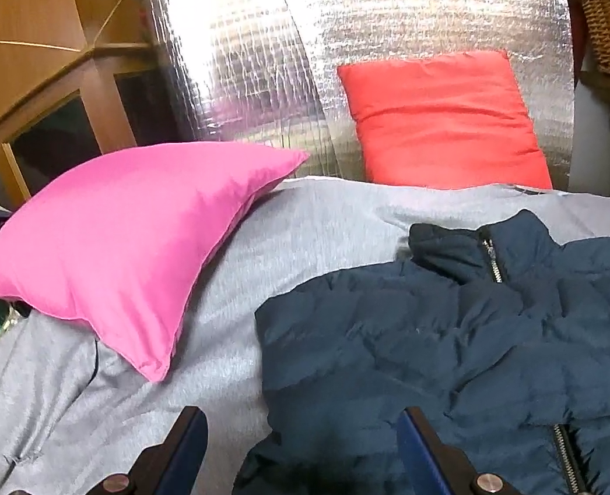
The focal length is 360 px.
**Question:** Find the real distance, not the image one, between the silver headboard at (300, 36) and the surface at (347, 227). A rough figure will do. Write numbers in words.
**Answer:** fifty-four centimetres

**Question:** Which of the silver headboard at (300, 36) and the surface at (309, 483) is the camera farther from?
**Answer:** the silver headboard at (300, 36)

**Question:** Does the camera see the red pillow at (445, 119) from a shorter distance than the navy puffer jacket at (504, 363)? Yes or no?
**Answer:** no

**Question:** The navy puffer jacket at (504, 363) is how far from the grey-covered bed at (241, 270)? A rough figure will do. Write numbers in words.
**Answer:** thirty-two centimetres

**Question:** So how far away from us is the pink pillow at (137, 247) in this picture? A rough figure will do. Write numbers in words.
**Answer:** thirty-three centimetres

**Question:** Guess how far the grey-covered bed at (241, 270) is from the lens. A rough figure will do. Write numbers in words.
**Answer:** forty-four centimetres

